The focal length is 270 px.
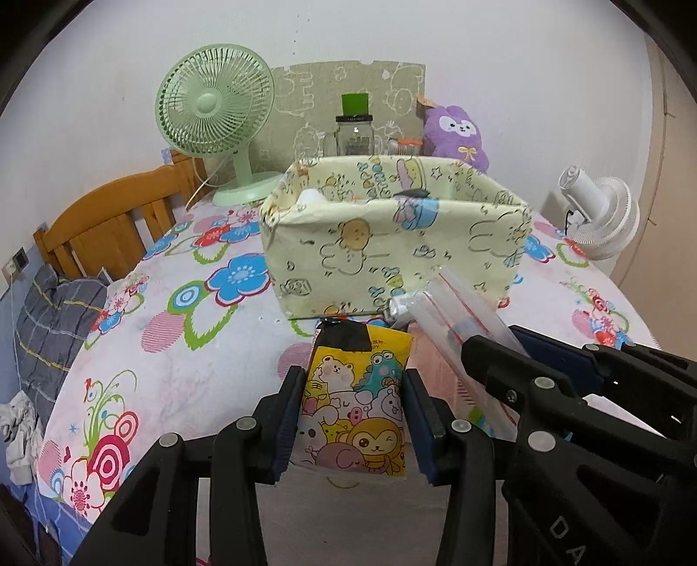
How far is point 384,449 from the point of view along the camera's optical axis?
0.09m

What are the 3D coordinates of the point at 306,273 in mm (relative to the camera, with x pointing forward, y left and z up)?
(182, 31, 21)

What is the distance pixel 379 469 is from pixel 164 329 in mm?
241

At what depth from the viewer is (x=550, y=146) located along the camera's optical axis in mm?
537

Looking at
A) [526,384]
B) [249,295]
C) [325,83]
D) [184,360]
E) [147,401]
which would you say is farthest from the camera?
[325,83]

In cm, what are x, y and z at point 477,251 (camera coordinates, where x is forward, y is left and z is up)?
(17.8, -9.2, 3.8)

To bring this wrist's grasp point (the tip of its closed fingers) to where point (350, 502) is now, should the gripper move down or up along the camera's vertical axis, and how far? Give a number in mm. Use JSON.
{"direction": "down", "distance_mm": 73}

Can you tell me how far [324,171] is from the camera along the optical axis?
0.27 metres

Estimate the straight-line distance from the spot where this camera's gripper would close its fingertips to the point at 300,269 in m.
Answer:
0.08

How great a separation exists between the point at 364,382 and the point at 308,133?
62.4 cm

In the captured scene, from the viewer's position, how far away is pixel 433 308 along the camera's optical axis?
0.427 feet

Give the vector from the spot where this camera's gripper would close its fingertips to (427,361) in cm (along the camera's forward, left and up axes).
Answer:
(4.3, -5.1, -0.4)

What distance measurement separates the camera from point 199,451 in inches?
2.50

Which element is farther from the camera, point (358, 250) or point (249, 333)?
point (249, 333)

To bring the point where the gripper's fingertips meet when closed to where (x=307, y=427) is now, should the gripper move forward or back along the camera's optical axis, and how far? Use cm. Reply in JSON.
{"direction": "back", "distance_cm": 3.4}

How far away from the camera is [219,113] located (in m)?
0.31

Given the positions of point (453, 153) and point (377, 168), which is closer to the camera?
point (377, 168)

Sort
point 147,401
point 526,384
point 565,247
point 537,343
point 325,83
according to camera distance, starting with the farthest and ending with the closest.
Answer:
1. point 325,83
2. point 565,247
3. point 147,401
4. point 537,343
5. point 526,384

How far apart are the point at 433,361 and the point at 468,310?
0.06m

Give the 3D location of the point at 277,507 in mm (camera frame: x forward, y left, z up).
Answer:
(115, 41, -114)

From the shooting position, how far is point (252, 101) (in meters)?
0.32

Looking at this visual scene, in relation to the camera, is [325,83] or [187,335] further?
[325,83]

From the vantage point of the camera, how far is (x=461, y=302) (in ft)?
0.41

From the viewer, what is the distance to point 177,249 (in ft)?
1.14

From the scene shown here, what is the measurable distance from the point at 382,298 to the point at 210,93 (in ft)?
1.35

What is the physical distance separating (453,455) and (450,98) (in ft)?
2.37

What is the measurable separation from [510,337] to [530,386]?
1.69 inches
